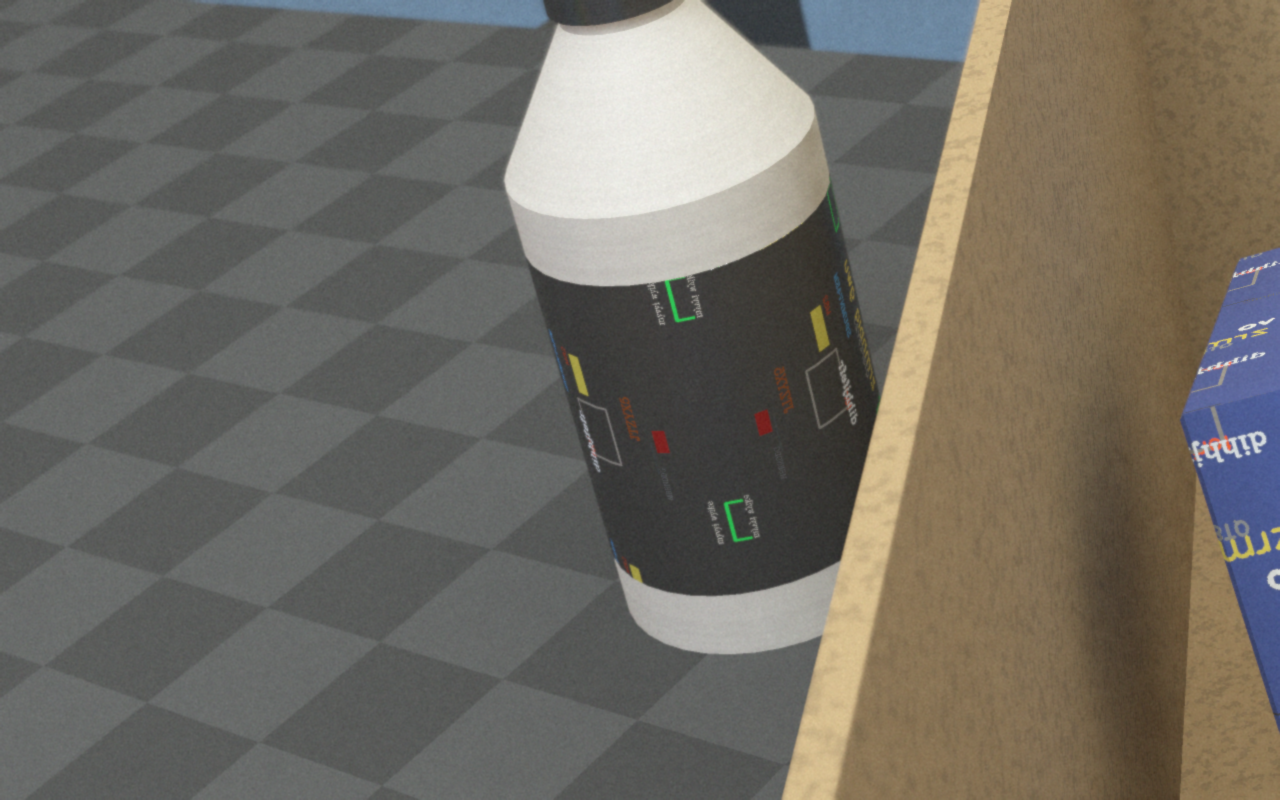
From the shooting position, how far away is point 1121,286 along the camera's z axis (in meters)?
0.463

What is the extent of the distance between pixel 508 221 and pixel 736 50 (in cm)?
26.6

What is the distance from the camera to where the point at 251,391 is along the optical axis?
713mm

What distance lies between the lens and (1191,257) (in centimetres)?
56.8

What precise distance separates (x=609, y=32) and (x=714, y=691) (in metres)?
0.138

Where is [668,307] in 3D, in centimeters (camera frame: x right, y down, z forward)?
(0.6, -1.8, 50.8)

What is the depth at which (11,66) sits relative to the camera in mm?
1010

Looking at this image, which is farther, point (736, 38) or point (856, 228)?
point (856, 228)

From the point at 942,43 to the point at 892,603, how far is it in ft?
7.703

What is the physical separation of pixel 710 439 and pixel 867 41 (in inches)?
83.79

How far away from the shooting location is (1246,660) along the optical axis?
0.501m

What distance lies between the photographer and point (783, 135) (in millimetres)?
508

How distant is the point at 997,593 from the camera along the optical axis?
31.2cm

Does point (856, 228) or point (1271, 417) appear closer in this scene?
point (1271, 417)

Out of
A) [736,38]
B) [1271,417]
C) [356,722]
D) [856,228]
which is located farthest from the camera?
[856,228]

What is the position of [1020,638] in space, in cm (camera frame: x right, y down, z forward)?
(4.7, 3.0, 32.4)

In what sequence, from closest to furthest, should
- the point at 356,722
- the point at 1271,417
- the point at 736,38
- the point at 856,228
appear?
1. the point at 1271,417
2. the point at 736,38
3. the point at 356,722
4. the point at 856,228

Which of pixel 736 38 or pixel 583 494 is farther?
pixel 583 494

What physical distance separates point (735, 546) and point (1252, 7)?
6.04 inches

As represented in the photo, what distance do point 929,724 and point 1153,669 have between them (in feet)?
0.642

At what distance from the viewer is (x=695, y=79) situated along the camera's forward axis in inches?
19.75

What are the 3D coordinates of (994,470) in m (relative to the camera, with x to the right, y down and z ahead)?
(0.043, 0.009, 0.318)

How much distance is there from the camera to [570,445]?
0.644 m
